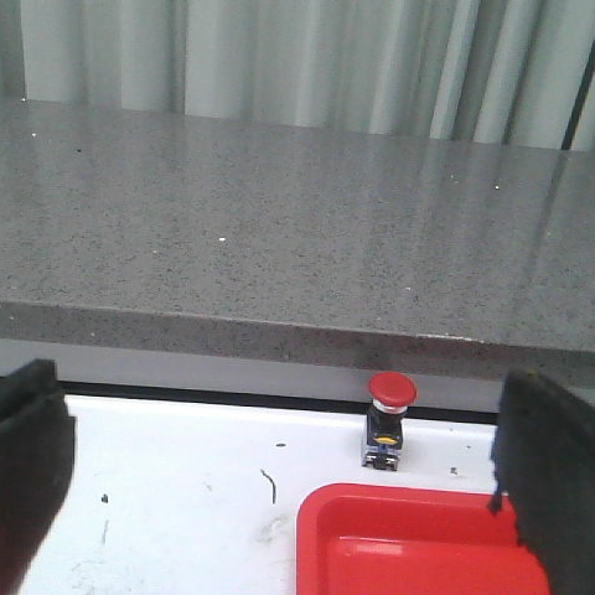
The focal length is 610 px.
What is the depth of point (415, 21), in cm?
99.8
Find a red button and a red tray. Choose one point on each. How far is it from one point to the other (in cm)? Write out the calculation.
Red button: at (393, 389), depth: about 48.4 cm
Red tray: at (371, 539), depth: about 44.4 cm
Gap in the image plane: about 10.3 cm
Depth gap = 48.4 - 44.4 = 4.0 cm
Total distance = sqrt(gap in the image plane^2 + depth gap^2) = sqrt(10.3^2 + 4.0^2) = 11.0 cm
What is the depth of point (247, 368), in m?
0.55
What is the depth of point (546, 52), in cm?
102.8
